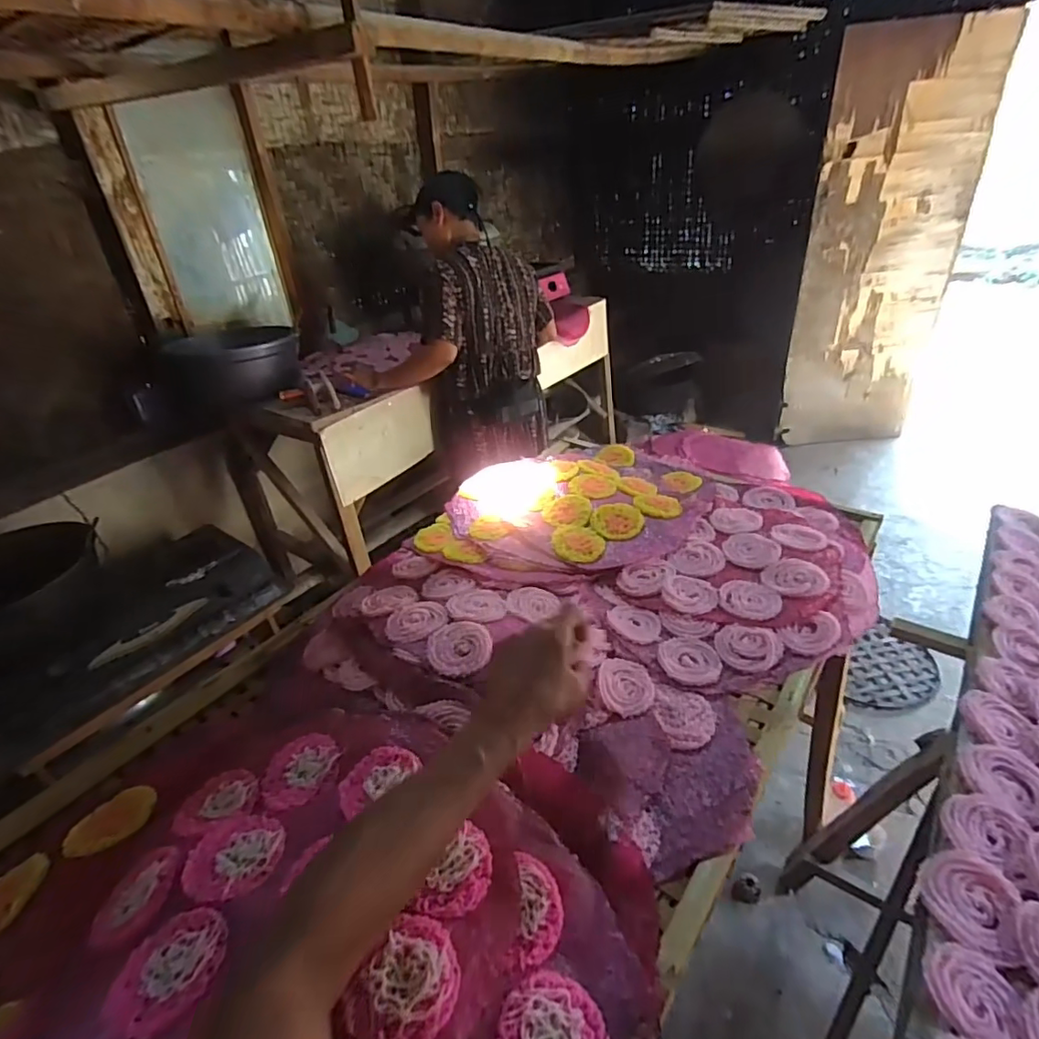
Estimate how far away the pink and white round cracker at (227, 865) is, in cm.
48.1
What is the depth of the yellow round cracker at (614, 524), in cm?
89.3
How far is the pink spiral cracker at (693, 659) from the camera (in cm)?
67.7
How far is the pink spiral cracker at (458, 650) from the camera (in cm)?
65.2
